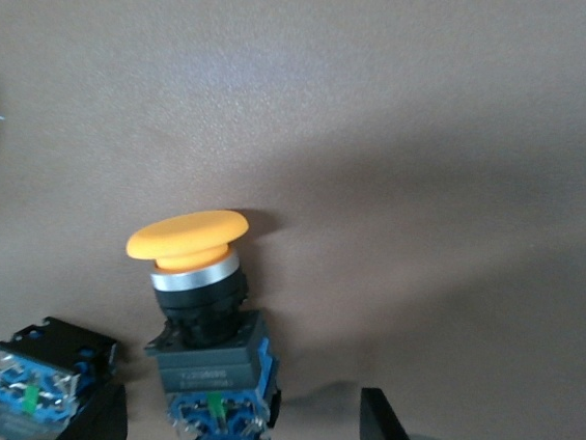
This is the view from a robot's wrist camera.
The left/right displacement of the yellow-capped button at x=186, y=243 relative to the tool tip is 0.014 m left.
